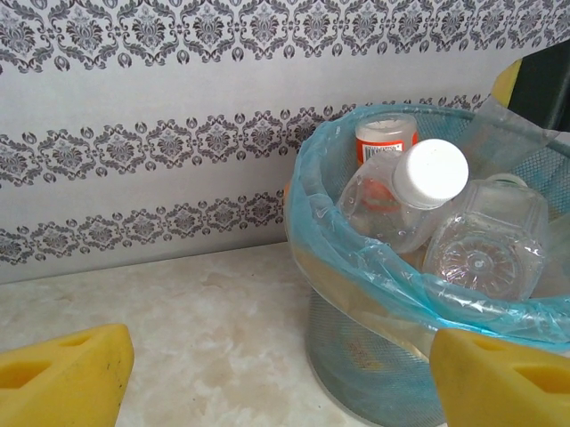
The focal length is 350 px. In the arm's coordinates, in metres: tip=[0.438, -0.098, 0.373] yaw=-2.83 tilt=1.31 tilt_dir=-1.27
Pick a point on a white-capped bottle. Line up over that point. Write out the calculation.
White-capped bottle: at (414, 173)
Where the gripper would land: below the picture
Offset right in the picture ≈ 0.065 m
Offset up in the picture ≈ 0.095 m
Picture right, in the arm's axes = (cos(yaw), sin(yaw)) = (cos(-2.83), sin(-2.83)) = (-0.952, -0.307)
Picture up, in the arm's axes = (-sin(yaw), cos(yaw)) = (0.307, -0.952)
Move = offset right × picture right + offset up × picture up = 0.065 × (-0.952, -0.307) + 0.095 × (0.307, -0.952) = (-0.033, -0.110) m
Target = tip + move = (0.438, -0.098) + (-0.033, -0.110) = (0.405, -0.208) m
Distance to move = √((-0.033)² + (-0.110)²) = 0.115 m
Lined up to begin with (within 0.02 m)? 0.115 ≥ 0.02, so no
